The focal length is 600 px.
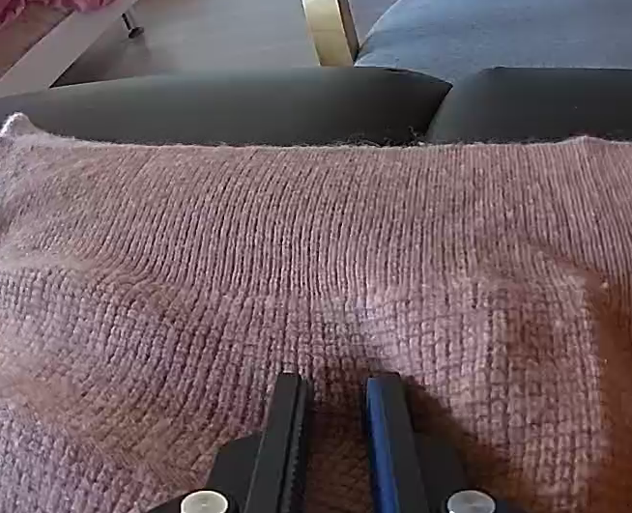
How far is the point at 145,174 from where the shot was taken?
0.190 meters

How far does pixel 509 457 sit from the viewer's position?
99 millimetres

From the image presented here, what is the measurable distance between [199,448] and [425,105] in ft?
0.651

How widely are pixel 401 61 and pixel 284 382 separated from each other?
1.301ft

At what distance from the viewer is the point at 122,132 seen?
304mm

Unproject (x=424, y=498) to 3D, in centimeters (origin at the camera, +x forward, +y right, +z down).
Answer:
(7.8, 1.5, 3.4)

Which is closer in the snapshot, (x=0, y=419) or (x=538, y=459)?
(x=538, y=459)

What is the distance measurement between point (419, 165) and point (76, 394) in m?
0.107

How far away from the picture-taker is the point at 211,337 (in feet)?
0.457

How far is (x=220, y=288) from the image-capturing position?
0.149 metres

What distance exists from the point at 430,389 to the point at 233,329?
5.0 centimetres

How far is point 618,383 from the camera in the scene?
0.338 ft

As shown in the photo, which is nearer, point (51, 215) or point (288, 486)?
point (288, 486)

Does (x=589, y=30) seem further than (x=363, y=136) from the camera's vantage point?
Yes

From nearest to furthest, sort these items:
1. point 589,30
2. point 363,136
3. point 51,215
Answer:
point 51,215
point 363,136
point 589,30

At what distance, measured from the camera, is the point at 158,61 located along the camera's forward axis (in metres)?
1.825

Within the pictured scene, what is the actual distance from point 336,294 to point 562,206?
0.195 feet

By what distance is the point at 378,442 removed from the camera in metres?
0.094

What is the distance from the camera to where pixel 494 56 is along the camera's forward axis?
1.398 ft

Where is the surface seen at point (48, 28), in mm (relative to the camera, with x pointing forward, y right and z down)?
(1542, -792, -660)

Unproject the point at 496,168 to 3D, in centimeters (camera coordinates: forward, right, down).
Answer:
(15.2, 4.8, -2.3)

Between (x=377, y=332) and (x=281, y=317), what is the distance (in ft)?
0.079

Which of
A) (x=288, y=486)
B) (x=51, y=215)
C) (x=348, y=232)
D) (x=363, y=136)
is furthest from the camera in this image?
(x=363, y=136)
